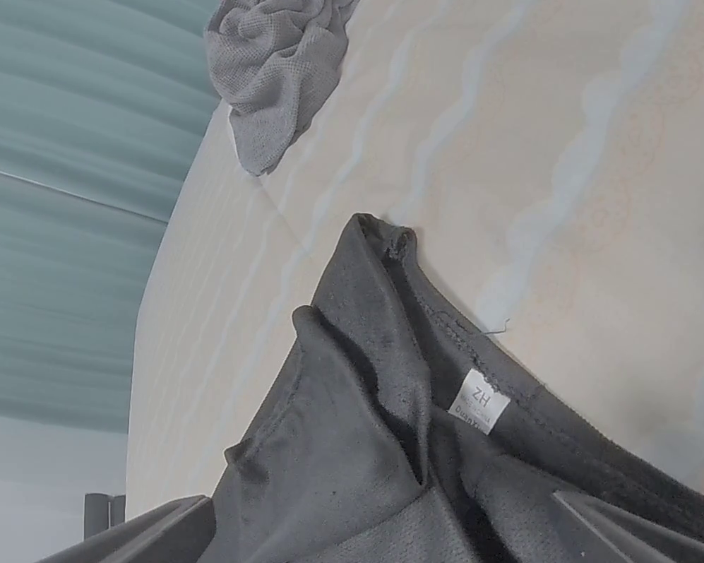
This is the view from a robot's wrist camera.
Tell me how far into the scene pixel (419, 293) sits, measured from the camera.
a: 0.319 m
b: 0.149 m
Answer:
b
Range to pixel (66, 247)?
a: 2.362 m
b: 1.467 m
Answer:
b
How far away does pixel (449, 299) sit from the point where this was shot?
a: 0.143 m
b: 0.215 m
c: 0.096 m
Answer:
a
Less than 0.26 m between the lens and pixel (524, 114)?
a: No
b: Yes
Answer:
b
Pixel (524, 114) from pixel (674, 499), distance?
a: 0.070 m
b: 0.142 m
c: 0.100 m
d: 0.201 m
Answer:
b
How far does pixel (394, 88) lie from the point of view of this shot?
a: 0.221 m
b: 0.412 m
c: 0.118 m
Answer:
a
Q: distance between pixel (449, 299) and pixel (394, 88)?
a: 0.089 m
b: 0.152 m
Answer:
b
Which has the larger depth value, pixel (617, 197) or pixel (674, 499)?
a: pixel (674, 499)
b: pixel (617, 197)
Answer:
b
